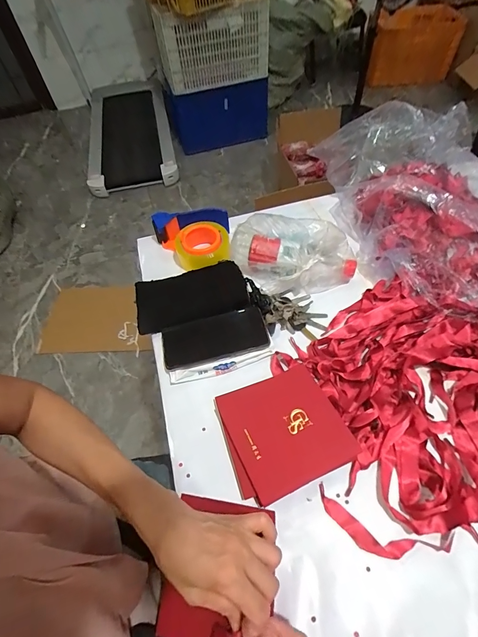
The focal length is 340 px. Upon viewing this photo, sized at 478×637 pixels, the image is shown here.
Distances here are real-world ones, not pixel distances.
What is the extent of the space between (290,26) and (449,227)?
70.69 inches

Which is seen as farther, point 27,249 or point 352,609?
point 27,249

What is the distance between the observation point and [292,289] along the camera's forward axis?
0.61 meters

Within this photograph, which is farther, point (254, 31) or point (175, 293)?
point (254, 31)

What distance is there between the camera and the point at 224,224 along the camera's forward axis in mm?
681

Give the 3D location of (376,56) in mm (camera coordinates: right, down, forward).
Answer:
(878, -1677, 2142)

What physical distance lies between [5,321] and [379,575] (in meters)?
1.84

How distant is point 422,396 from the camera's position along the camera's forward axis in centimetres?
48.3

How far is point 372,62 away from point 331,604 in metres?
2.68

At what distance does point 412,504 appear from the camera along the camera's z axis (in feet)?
1.32

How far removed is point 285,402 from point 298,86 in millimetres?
2383

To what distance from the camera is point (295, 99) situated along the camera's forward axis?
87.92 inches

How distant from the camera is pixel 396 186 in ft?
1.93

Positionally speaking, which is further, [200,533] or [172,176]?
[172,176]

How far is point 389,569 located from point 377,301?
0.38 m

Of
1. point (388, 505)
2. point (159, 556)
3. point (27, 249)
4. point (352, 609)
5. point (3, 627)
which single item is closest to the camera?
point (3, 627)

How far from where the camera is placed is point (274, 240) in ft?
1.96

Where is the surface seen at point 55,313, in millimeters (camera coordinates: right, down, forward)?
(-917, -23, 1678)

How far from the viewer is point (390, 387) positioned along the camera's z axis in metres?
0.48

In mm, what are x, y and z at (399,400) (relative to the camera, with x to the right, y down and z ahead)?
(225, 115, 470)

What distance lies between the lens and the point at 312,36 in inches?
76.44

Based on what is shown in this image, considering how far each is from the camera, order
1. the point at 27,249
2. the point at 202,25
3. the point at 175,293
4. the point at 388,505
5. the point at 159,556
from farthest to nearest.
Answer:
the point at 27,249, the point at 202,25, the point at 175,293, the point at 388,505, the point at 159,556

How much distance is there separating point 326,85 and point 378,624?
9.101ft
